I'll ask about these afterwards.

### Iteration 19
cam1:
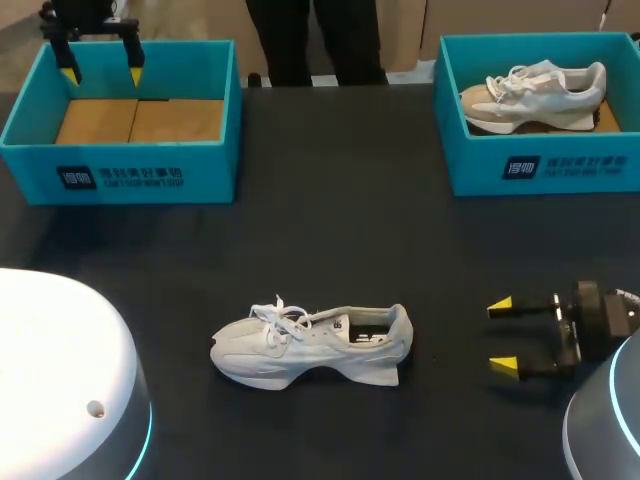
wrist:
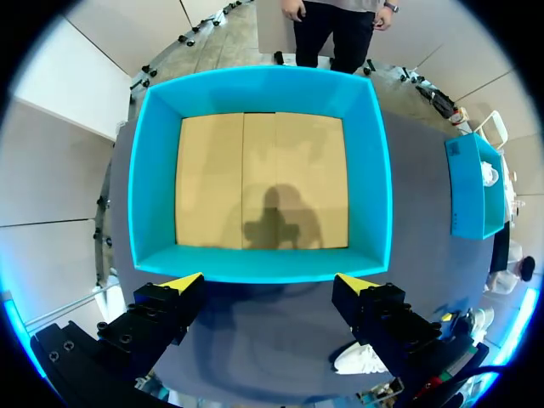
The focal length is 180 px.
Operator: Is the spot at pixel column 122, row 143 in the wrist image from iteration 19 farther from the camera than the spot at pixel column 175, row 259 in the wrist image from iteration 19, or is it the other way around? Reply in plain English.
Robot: The spot at pixel column 122, row 143 in the wrist image from iteration 19 is the farther one.
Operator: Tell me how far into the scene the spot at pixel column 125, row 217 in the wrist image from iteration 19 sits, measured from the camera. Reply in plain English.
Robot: Roughly 34.2 centimetres from the viewpoint.

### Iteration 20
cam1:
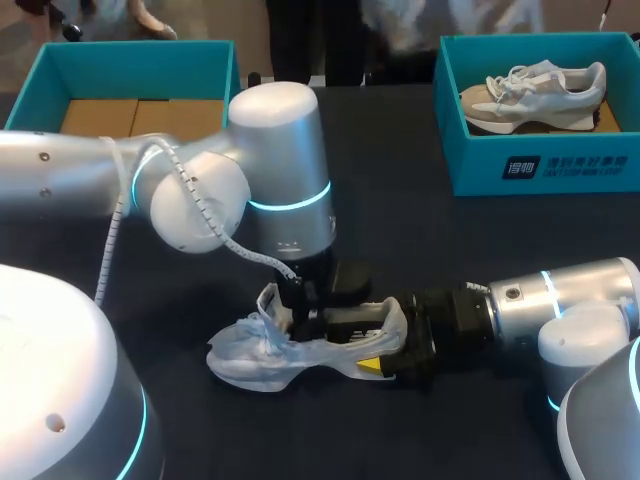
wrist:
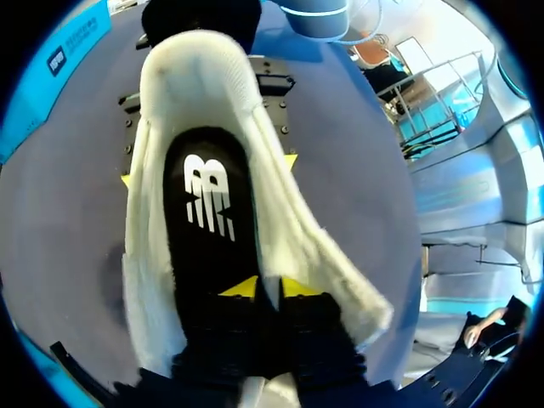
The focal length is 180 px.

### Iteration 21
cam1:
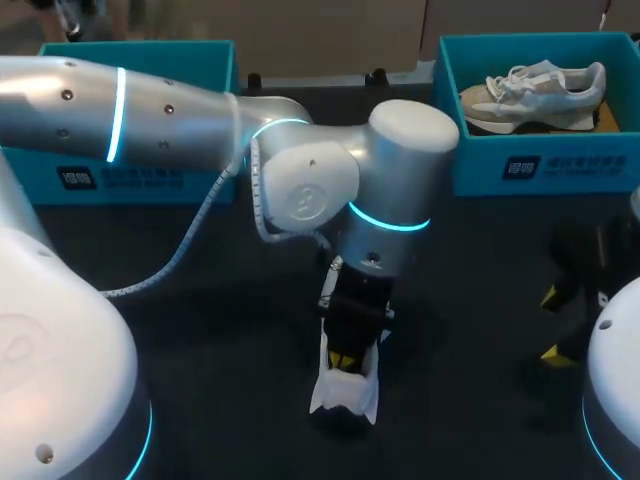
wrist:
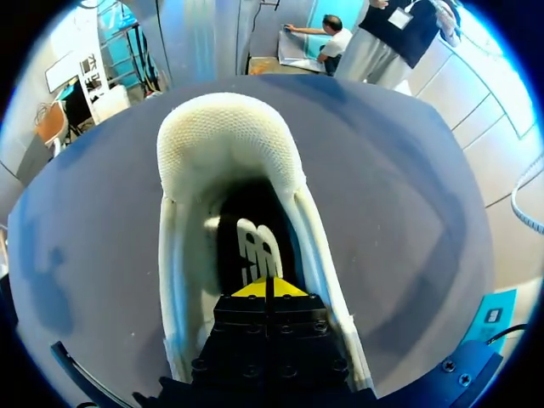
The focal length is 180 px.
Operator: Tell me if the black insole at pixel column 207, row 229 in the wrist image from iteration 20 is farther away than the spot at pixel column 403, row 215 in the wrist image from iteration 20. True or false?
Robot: False
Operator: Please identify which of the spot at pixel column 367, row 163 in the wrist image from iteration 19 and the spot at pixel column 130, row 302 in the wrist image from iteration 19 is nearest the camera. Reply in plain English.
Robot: Closer: the spot at pixel column 367, row 163 in the wrist image from iteration 19
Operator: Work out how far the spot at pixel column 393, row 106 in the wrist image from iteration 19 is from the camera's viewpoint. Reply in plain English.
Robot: Roughly 109.5 centimetres from the viewpoint.
